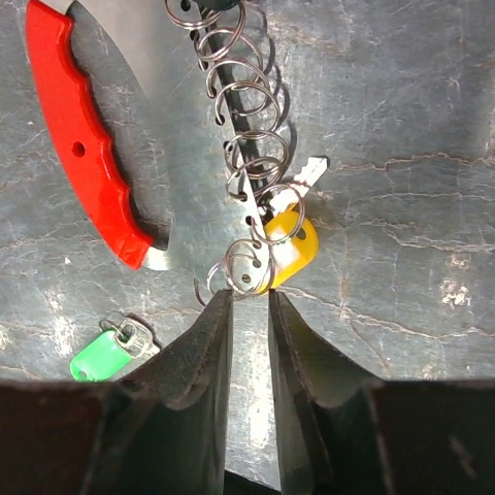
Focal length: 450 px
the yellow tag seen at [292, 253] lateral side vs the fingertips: Right
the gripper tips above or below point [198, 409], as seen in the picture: Above
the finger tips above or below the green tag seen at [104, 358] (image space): Above
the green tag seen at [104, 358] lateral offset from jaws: Left: 3.3 inches
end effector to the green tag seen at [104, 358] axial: 1.2 inches
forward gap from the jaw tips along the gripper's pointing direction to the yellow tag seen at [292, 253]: 1.0 inches
